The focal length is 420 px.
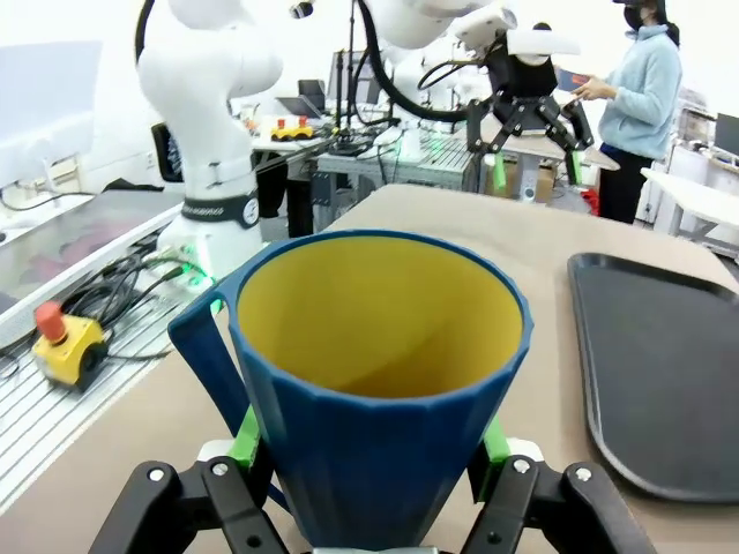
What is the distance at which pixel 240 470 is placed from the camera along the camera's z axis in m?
0.096

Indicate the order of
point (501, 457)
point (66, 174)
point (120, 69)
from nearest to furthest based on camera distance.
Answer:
point (501, 457) < point (66, 174) < point (120, 69)

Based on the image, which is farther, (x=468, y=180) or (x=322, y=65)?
(x=322, y=65)

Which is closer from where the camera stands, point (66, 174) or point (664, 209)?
point (66, 174)

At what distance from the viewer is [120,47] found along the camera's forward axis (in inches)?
81.13

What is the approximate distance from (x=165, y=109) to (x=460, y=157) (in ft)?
4.780

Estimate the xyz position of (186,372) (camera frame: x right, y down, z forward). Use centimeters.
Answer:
(-13.2, 6.0, 27.6)

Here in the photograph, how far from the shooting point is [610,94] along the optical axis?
1285mm

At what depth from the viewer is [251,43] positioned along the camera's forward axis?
0.516 metres

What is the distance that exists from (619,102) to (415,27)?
50.11 inches

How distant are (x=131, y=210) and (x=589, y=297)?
897 millimetres

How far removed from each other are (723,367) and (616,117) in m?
1.494

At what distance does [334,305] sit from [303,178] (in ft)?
7.095

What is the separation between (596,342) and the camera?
317 millimetres

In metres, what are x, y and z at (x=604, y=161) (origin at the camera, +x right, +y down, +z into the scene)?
(0.846, -0.463, 1.294)

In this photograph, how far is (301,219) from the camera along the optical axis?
2.235 m

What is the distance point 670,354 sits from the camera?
30.0 cm

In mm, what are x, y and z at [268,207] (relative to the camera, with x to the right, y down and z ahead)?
(-596, -478, 2357)

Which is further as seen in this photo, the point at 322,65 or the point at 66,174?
the point at 322,65

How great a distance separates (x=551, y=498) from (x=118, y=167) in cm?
297.2

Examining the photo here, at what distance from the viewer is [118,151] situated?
7.569 feet

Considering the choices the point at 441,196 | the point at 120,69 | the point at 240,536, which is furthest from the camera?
the point at 120,69

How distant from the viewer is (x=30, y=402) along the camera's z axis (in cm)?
39.2
